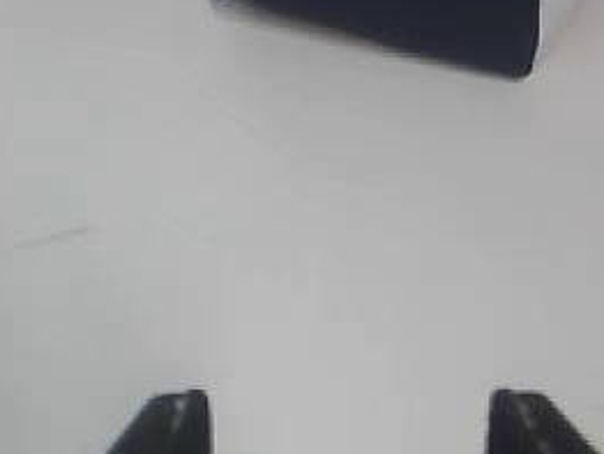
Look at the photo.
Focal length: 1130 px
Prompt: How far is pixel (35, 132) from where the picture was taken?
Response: 487mm

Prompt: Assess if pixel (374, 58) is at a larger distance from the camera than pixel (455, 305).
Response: yep

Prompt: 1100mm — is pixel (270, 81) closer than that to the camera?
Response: yep

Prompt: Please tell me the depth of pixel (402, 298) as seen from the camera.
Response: 442mm

